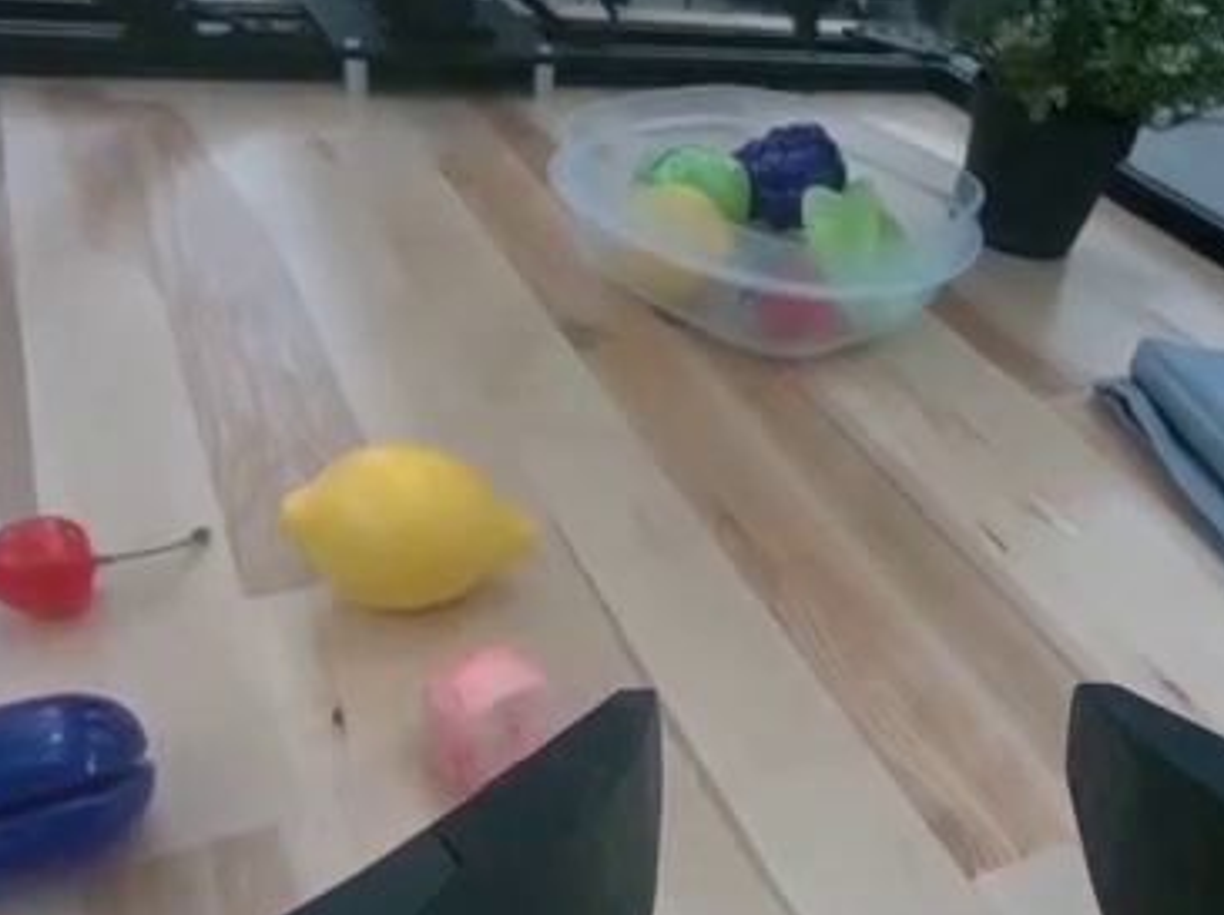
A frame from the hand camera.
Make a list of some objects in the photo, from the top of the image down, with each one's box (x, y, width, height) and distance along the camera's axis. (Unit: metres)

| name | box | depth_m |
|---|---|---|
| clear plastic bowl | [550, 87, 433, 272] | 0.414 |
| dark purple toy vegetable | [734, 124, 114, 107] | 0.499 |
| green toy vegetable | [634, 144, 117, 77] | 0.465 |
| green toy vegetable | [801, 178, 121, 150] | 0.441 |
| yellow toy fruit | [620, 184, 114, 121] | 0.425 |
| red cherry | [755, 258, 83, 84] | 0.420 |
| yellow toy fruit | [282, 442, 255, 168] | 0.267 |
| pink toy block | [426, 644, 127, 150] | 0.241 |

